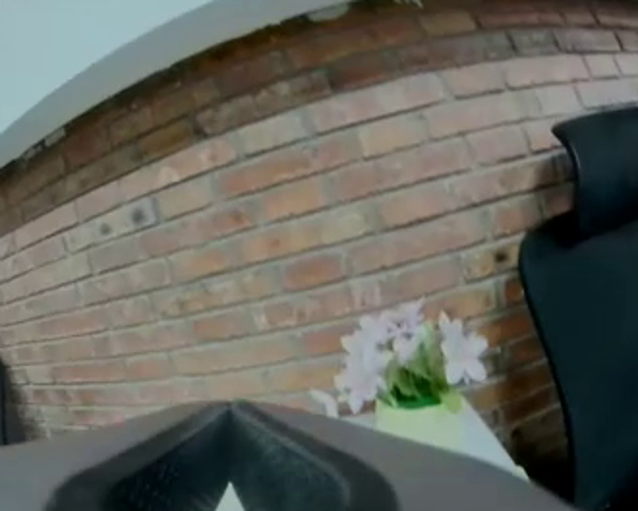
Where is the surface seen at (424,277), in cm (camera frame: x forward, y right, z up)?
(49.6, 17.5, -3.6)

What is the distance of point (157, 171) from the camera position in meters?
0.461

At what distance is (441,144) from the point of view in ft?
1.574

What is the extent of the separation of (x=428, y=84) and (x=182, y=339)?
0.632m

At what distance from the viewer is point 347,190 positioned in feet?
1.574

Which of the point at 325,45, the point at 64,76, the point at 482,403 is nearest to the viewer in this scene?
the point at 64,76

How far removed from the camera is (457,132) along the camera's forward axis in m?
0.479

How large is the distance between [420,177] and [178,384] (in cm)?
58.0

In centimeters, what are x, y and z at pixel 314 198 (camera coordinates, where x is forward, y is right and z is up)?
(47.8, -0.6, 9.3)

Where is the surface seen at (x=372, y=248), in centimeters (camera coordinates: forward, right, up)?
(48.9, 8.7, 1.1)

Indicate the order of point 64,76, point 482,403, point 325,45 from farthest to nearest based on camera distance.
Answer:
1. point 482,403
2. point 325,45
3. point 64,76

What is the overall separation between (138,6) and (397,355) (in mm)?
635

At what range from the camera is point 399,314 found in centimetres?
46.8

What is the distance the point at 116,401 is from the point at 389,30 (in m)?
0.928

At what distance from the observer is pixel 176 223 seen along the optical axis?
1.552 feet

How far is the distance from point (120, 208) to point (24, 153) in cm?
33.9

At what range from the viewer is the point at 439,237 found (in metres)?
0.492

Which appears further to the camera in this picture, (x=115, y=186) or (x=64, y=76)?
(x=115, y=186)

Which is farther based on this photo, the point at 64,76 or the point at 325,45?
the point at 325,45

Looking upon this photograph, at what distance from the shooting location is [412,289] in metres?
0.497

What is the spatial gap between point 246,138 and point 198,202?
0.139 meters

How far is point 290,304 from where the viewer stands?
0.492 m
